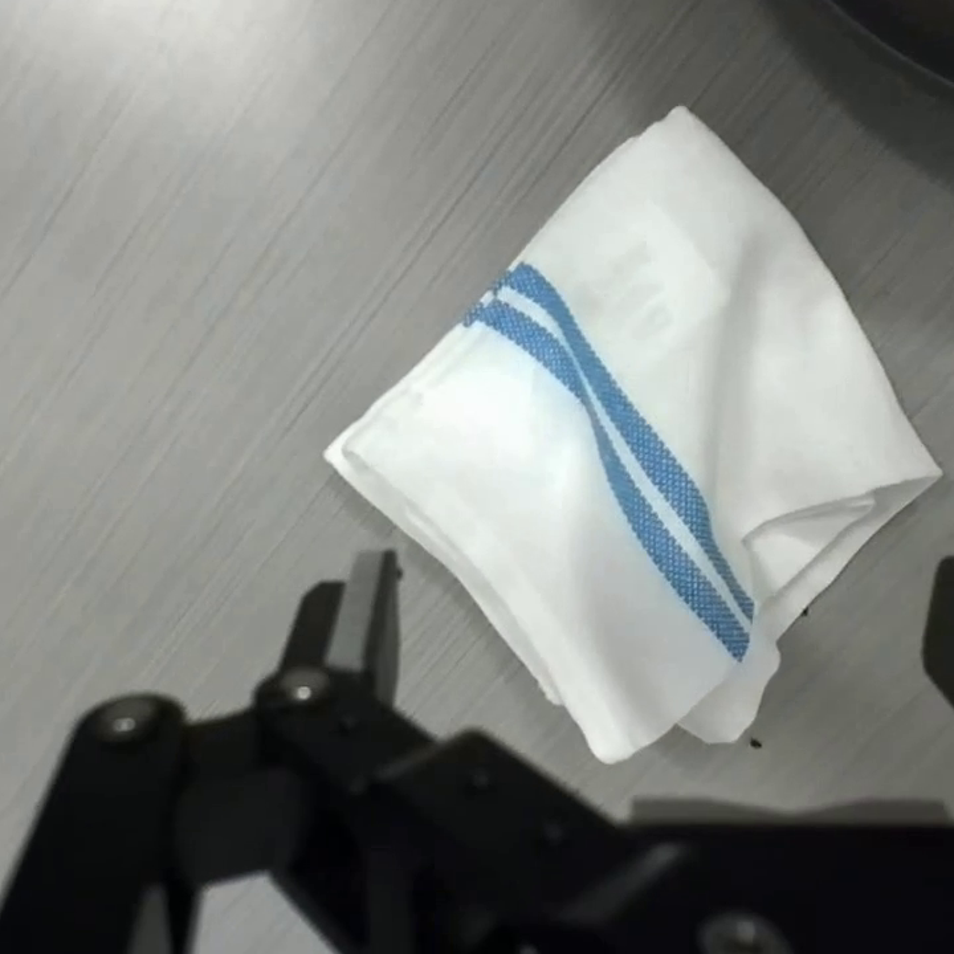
**Question:** Would you say the towel located at (639, 448) is wider than 34 centimetres?
**Answer:** No.

